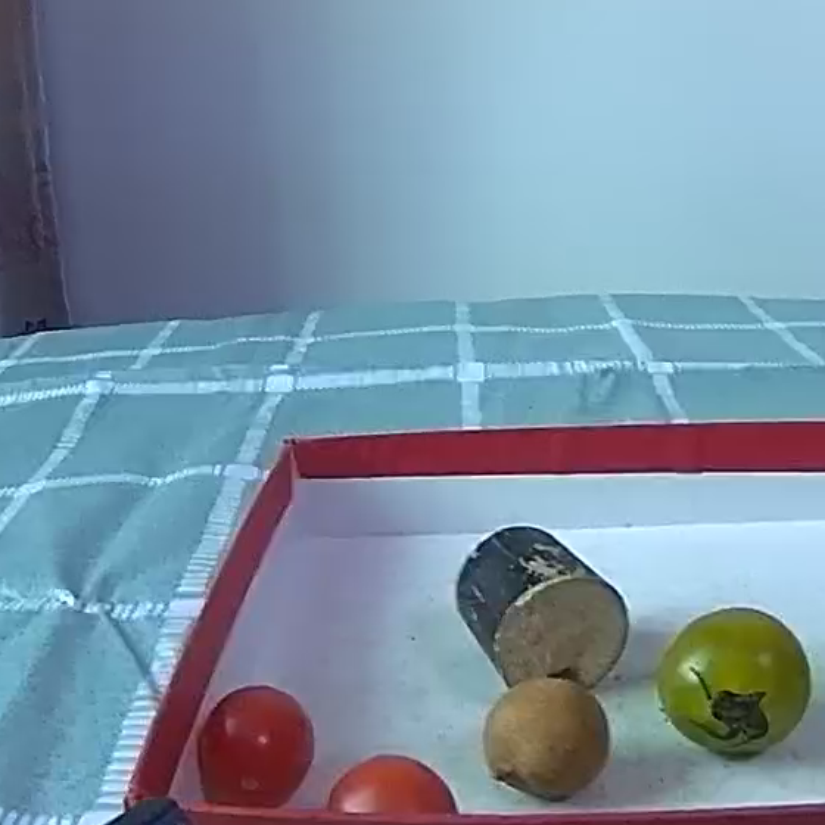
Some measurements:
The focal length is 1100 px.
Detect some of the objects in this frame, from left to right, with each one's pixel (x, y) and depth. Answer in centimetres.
1. red cherry tomato: [255, 746]; 22.1 cm
2. dark cut vegetable piece: [529, 601]; 25.3 cm
3. green round fruit: [735, 681]; 23.4 cm

